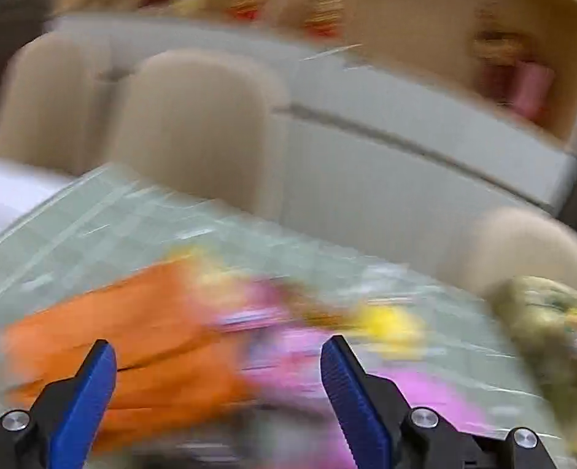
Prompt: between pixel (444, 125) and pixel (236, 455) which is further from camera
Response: Pixel (444, 125)

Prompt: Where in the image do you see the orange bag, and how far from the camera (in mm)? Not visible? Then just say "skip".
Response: (129, 353), 208mm

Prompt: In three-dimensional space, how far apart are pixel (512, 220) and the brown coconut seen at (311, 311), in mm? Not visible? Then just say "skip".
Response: skip

